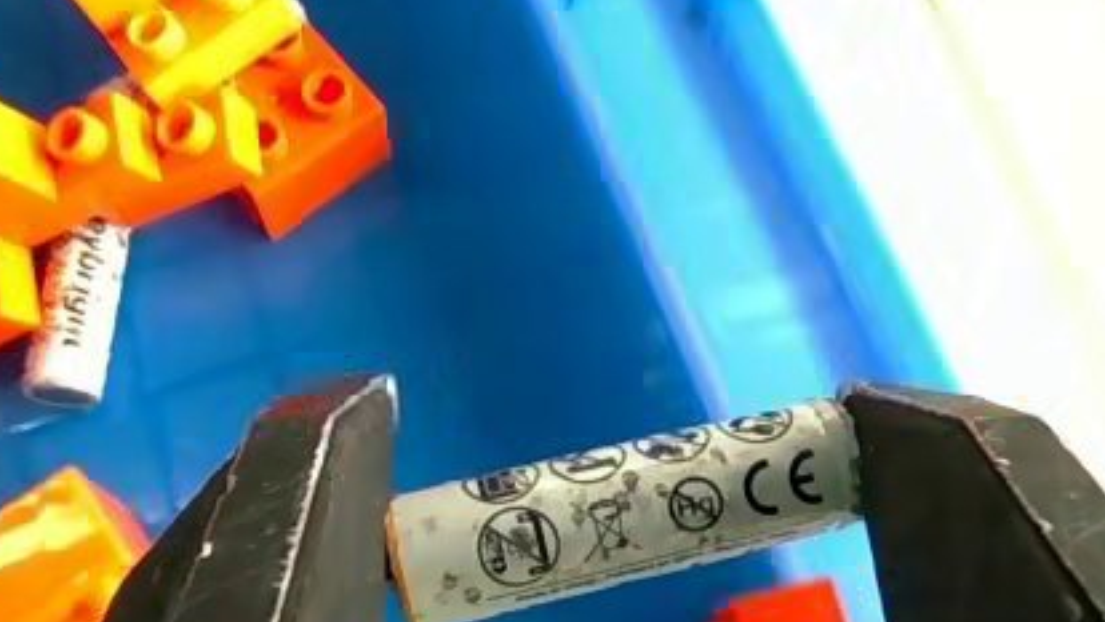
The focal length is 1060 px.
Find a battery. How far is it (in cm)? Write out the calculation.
Pixel: (623, 513)
Edge pixels: (393, 569), (854, 454)
Size in the image = √((854 - 393)² + (569 - 454)²) = 475 px
Actual size ≈ 4.7 cm
Distance = focal length · actual size / size in the image = 1060 · 4.7 / 475 = 10.5 cm
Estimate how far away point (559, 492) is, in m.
0.102
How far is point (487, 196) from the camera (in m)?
0.207
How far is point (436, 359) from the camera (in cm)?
19.7
